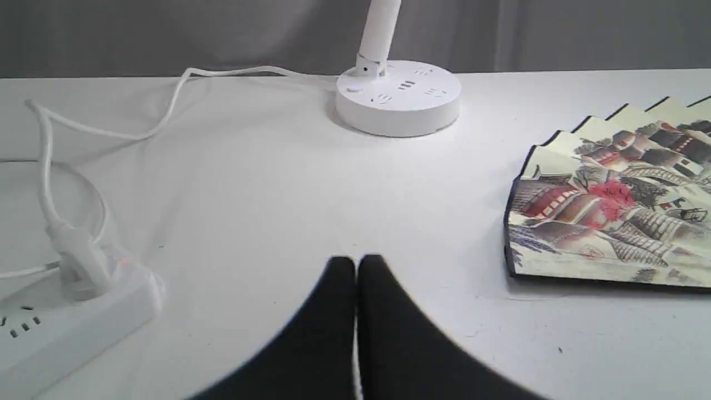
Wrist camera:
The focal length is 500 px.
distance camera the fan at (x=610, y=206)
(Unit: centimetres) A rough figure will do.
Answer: Approx. 43 centimeters
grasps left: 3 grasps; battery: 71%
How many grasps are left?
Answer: 3 grasps
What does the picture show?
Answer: A white table holds a power strip with a plug in it, a round white base with sockets, and a folding fan printed with buildings, with dark gripper fingers in the foreground.
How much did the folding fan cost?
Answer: The photo can't tell me what the fan cost.
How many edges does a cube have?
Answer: 12 edges
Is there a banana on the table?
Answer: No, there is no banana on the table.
